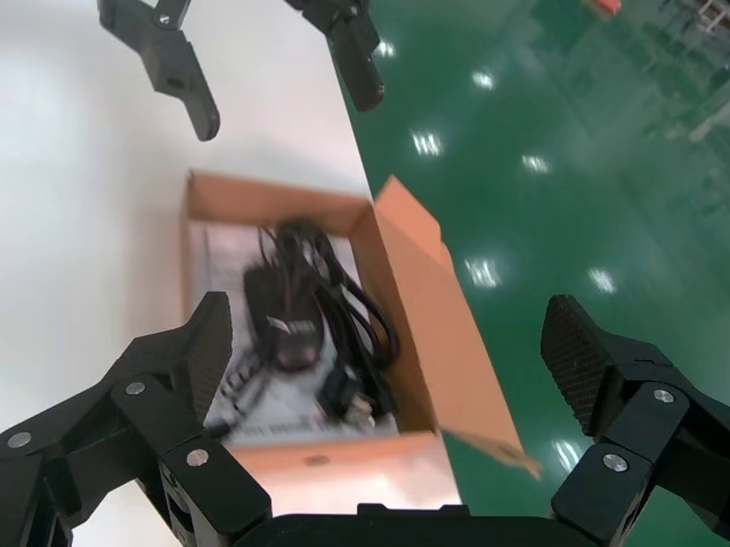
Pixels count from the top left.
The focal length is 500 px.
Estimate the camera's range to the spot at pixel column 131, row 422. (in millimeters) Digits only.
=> 91
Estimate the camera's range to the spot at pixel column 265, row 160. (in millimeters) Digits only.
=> 532
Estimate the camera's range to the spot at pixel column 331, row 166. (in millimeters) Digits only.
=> 565
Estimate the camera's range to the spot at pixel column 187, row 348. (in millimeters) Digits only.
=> 115
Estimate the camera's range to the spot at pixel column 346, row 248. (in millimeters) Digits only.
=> 508
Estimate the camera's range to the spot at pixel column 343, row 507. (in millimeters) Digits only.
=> 356
